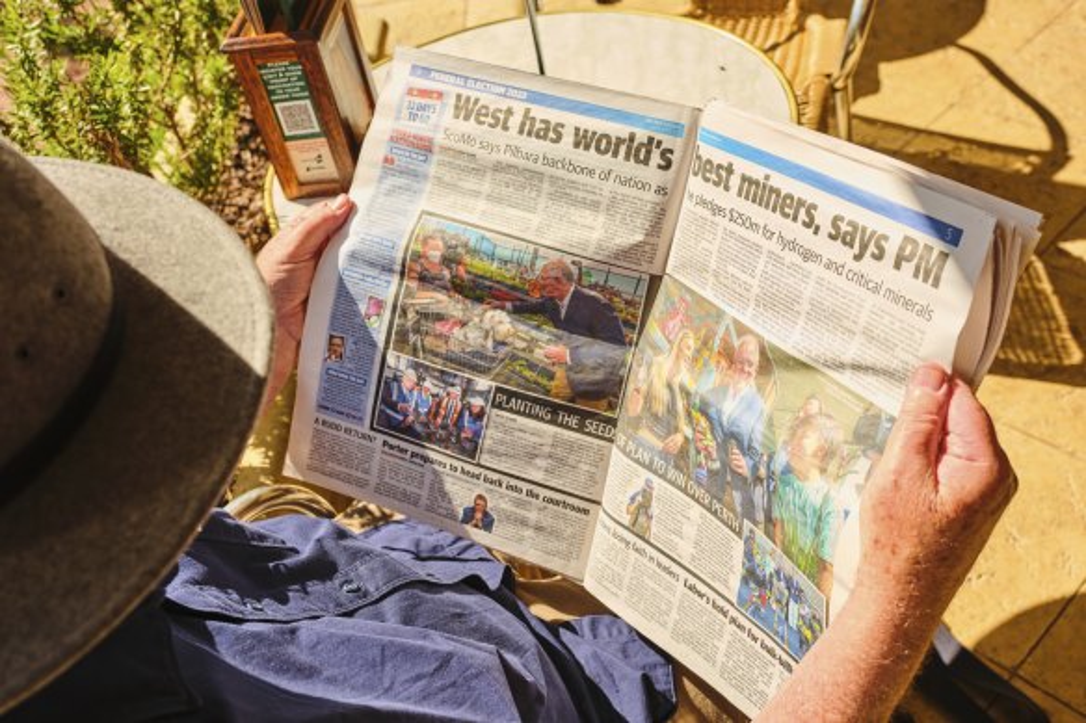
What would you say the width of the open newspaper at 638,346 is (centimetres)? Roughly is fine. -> That'd be about 54 cm.
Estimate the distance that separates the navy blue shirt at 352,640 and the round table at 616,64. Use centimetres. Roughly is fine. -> About 72 cm apart.
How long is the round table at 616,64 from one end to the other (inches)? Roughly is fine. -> Approximately 22 in.
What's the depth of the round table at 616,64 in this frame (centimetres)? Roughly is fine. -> Looks like 139 cm.
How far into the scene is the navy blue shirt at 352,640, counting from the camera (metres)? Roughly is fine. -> 0.96 m from the camera.
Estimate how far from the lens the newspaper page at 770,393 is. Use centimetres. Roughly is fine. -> It's about 96 cm away.
